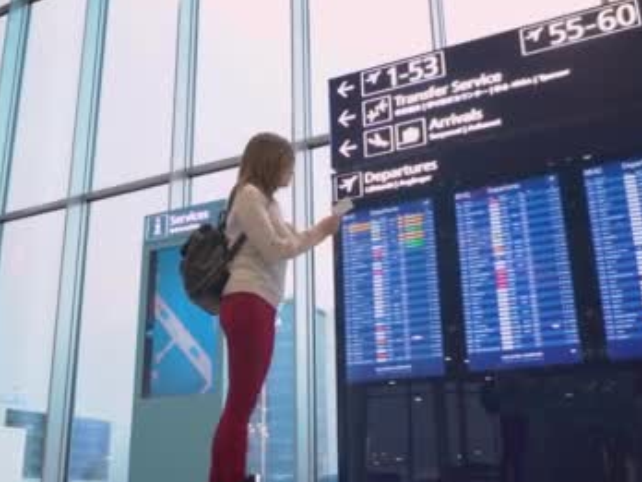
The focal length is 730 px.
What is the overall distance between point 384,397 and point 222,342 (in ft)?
3.32

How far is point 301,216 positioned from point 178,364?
1.13m

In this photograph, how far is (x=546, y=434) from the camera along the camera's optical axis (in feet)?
8.33

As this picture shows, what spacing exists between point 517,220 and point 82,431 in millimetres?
3343

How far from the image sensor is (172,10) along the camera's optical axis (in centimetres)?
549

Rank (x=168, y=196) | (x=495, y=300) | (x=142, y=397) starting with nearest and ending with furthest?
(x=495, y=300)
(x=142, y=397)
(x=168, y=196)

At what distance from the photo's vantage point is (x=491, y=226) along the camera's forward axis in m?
2.83

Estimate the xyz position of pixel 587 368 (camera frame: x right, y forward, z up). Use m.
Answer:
(0.91, 2.54, -0.43)

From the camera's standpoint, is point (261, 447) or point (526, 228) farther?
point (261, 447)

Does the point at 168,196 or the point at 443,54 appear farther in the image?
the point at 168,196

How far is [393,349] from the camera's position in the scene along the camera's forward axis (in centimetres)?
287

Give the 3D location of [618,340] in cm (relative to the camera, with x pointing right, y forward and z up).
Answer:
(100, 251, -33)

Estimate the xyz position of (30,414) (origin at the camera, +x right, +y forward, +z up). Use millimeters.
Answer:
(-2042, 5014, -1219)

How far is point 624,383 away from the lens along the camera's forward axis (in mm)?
2468

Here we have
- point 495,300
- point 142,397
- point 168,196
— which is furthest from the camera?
point 168,196

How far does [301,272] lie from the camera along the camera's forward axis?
4.15 metres

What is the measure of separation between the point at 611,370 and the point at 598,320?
0.56 ft

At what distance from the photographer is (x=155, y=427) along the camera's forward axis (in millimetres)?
3527

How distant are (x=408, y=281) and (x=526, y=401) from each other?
25.1 inches

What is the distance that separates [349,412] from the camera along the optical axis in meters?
2.91

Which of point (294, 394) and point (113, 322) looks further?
point (113, 322)

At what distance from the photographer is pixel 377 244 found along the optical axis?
3.03 meters

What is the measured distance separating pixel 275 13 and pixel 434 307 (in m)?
2.88
